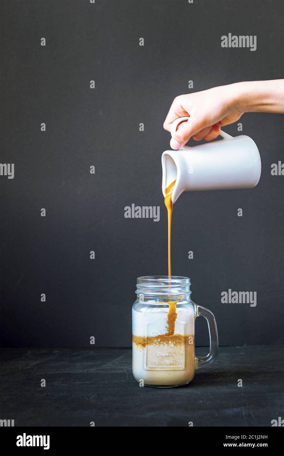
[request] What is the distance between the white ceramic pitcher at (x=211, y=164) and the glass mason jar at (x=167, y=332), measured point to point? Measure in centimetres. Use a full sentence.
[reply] Between the white ceramic pitcher at (x=211, y=164) and the glass mason jar at (x=167, y=332), the distance is 20.7 centimetres.
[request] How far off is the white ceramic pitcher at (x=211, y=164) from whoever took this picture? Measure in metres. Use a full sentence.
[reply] From the lens, the white ceramic pitcher at (x=211, y=164) is about 0.858 metres away.
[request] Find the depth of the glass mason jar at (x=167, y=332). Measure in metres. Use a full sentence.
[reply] The glass mason jar at (x=167, y=332) lies at roughly 0.841 metres from the camera.
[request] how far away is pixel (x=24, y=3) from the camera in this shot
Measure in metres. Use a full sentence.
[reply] The camera sees pixel (x=24, y=3) at a depth of 1.087 metres.
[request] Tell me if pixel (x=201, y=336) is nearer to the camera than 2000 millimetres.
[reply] Yes.
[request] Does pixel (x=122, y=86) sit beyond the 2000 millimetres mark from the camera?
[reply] No.
